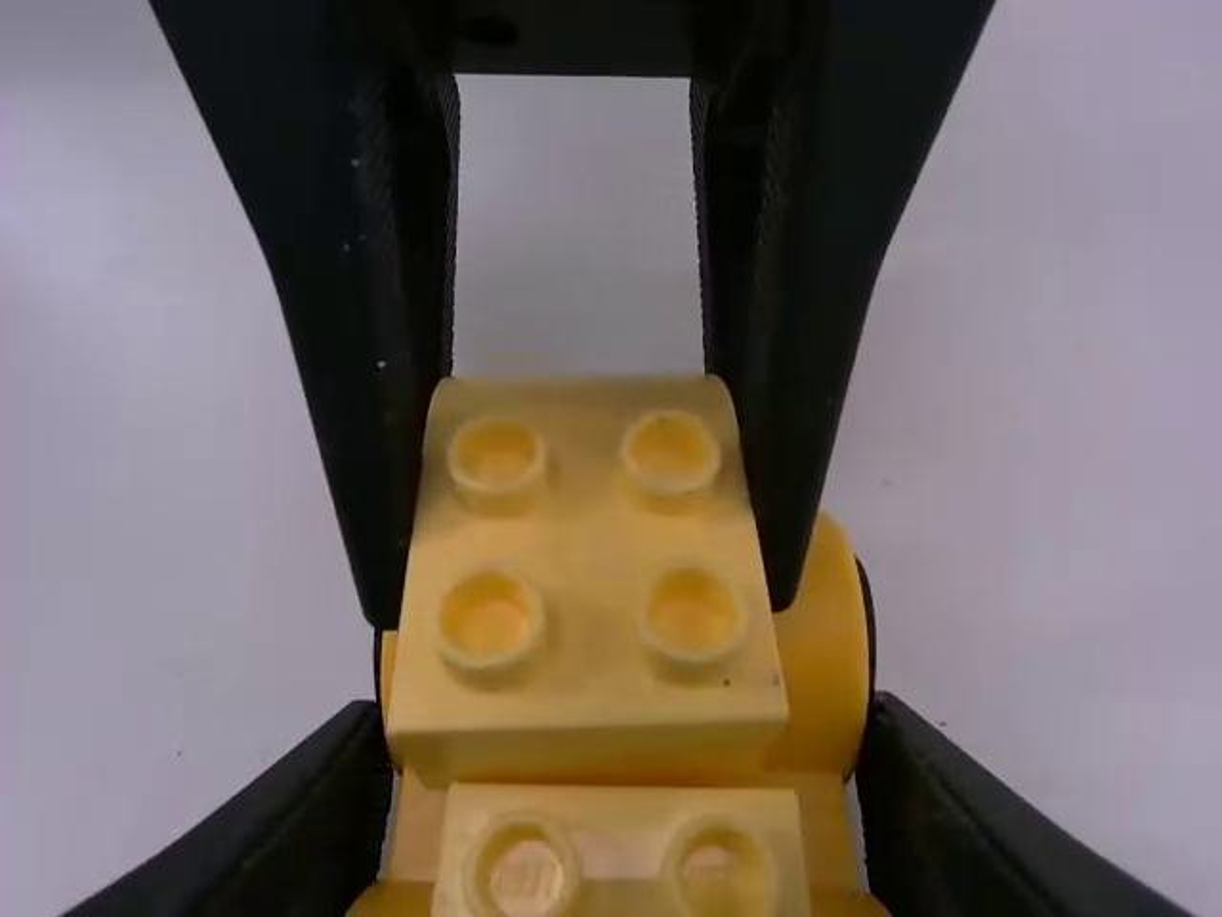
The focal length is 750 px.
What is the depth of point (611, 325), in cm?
15.3
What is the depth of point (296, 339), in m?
0.07
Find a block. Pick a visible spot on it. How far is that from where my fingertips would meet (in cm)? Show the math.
Where the fingertips would meet: pixel (618, 742), depth: about 9.5 cm
Block: pixel (587, 639), depth: about 6.4 cm
Ahead = object depth - fingertip depth = 6.4 - 9.5 = -3.1 cm
Right of the fingertips: about -0.3 cm
Down from the fingertips: about -2.0 cm
Straight-line distance = sqrt(ahead^2 + right^2 + down^2) = sqrt((-3.1)^2 + (-0.3)^2 + (-2.0)^2) = 3.7 cm
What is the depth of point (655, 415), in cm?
7.6
